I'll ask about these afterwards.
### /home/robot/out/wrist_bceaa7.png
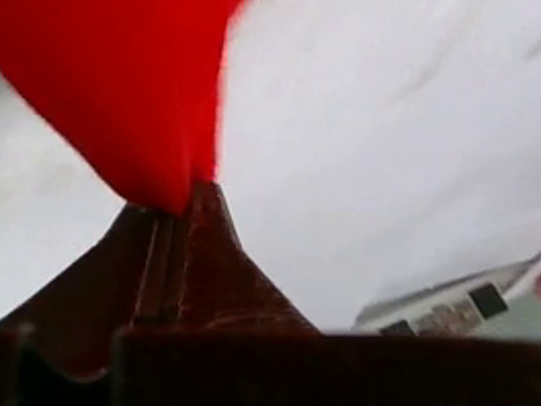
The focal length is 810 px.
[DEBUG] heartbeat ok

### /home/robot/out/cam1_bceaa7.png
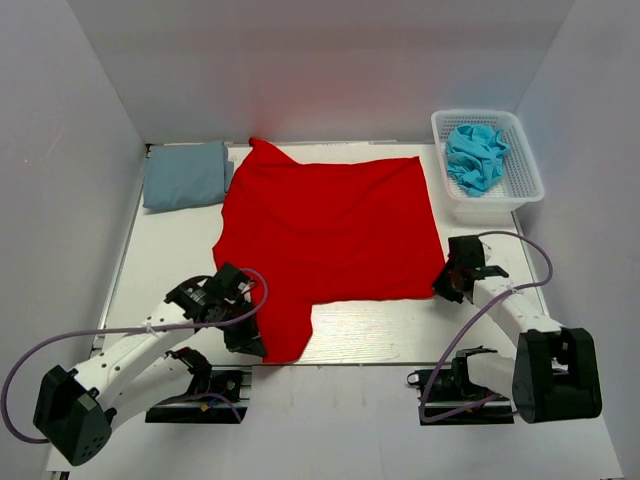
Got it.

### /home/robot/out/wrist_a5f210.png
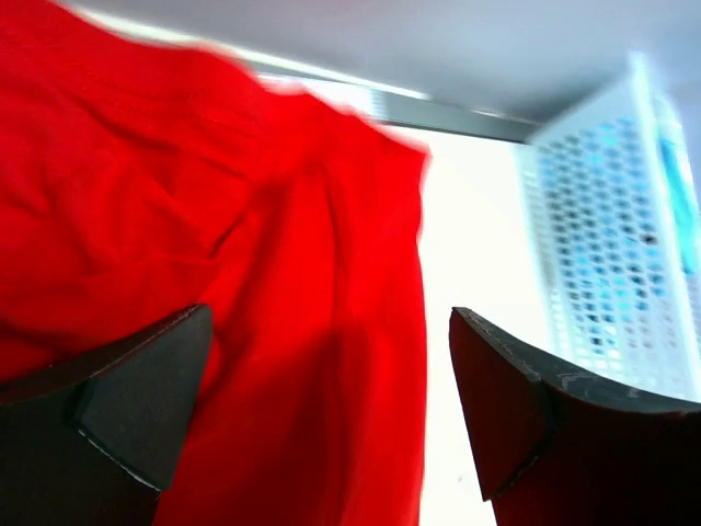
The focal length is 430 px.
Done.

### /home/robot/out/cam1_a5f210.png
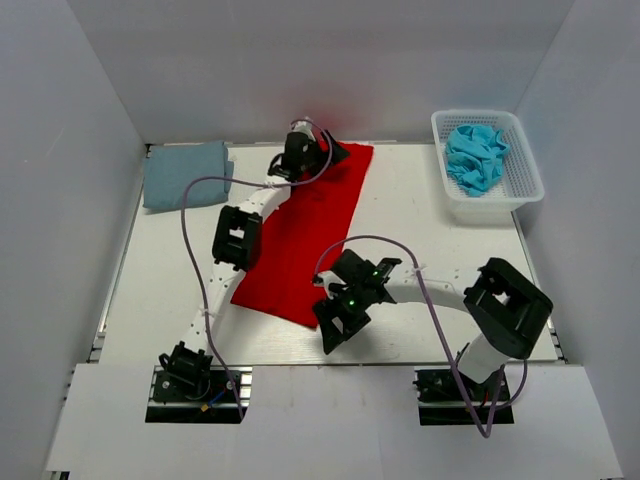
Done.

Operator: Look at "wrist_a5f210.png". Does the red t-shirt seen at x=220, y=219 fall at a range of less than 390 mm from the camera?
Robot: Yes.
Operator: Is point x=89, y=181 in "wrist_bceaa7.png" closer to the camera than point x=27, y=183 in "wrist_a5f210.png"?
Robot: No.
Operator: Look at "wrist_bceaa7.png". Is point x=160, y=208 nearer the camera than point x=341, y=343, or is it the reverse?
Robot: Point x=341, y=343.
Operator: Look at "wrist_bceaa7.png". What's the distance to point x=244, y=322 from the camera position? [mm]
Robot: 83 mm.
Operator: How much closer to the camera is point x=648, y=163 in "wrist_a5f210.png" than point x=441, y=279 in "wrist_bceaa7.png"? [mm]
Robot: 385 mm.
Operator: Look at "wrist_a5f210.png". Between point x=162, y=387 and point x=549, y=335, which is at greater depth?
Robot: Point x=549, y=335.
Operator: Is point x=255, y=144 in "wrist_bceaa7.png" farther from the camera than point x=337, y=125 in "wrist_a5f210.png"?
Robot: Yes.
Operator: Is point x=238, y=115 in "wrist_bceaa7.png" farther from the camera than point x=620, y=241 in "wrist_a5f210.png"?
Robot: No.
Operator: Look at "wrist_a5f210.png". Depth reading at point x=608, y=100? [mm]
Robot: 338 mm.
